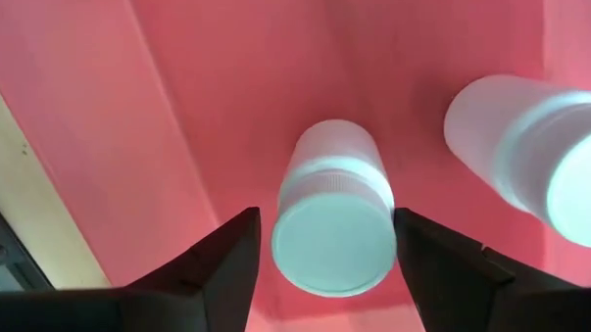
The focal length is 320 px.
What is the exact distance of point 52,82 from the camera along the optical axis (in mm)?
101

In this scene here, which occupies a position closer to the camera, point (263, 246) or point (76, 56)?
point (76, 56)

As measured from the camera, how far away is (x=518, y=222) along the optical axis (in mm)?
155

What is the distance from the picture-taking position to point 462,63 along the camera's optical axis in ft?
0.436

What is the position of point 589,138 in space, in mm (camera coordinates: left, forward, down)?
(-68, 71, -6)

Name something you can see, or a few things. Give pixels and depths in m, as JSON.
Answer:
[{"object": "shallow red plastic tray", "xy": [208, 76], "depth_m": 0.147}, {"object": "small white pill bottle", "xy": [332, 213], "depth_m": 0.086}]

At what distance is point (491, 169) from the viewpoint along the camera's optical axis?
0.332 ft

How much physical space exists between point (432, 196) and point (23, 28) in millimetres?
170

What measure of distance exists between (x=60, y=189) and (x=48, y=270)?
0.500 feet

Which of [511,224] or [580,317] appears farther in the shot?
[511,224]

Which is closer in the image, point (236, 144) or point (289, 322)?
point (236, 144)

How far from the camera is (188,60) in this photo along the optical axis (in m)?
0.146

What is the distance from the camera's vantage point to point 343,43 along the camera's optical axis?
0.446 feet

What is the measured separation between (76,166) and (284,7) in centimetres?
9.9

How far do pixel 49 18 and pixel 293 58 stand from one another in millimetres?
88

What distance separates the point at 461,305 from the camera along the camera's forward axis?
68mm

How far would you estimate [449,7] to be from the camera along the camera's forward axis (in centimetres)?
12.6

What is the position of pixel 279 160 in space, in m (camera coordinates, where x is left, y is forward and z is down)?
(0.008, 0.158, -0.003)
